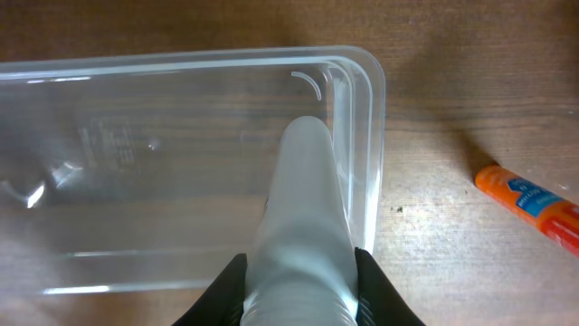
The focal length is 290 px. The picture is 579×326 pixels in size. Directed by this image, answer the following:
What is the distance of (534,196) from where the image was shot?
213 millimetres

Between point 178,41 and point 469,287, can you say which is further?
point 469,287

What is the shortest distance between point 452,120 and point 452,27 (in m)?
0.074

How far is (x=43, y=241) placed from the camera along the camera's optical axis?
0.285 meters

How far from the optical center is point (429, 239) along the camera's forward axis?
29.1cm

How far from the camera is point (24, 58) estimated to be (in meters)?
0.227

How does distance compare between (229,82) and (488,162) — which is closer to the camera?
(229,82)

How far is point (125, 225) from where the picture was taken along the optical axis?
280 millimetres

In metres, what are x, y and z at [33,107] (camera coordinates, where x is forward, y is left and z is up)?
(0.240, 0.209, 0.045)

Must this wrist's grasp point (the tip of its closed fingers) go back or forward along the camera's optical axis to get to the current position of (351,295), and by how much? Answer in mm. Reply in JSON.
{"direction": "back", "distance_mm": 18}

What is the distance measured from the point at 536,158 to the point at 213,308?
316mm

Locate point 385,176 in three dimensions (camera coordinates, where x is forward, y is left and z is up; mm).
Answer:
(266, -90, -13)

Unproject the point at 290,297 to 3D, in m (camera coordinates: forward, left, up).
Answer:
(0.069, -0.001, -0.032)

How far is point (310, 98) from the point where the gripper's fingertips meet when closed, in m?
0.171

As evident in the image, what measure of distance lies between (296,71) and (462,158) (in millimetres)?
168

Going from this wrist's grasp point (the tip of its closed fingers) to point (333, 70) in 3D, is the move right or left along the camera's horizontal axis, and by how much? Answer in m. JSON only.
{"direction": "right", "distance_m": 0.037}

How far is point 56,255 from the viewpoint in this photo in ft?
0.956

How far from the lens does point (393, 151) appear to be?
25.8cm

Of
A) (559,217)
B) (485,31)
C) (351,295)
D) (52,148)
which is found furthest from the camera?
(52,148)

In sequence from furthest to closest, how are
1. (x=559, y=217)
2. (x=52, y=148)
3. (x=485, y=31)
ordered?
(x=52, y=148), (x=485, y=31), (x=559, y=217)

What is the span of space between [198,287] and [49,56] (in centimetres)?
24.7

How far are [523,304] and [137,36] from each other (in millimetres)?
466

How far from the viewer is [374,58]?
0.230 m

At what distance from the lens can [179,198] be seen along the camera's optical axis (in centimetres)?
27.1

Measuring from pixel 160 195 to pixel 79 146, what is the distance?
0.260ft

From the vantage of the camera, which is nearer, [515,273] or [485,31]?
[485,31]

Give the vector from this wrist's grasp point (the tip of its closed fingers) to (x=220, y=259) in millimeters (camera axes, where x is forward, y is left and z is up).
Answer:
(201, 67, -63)
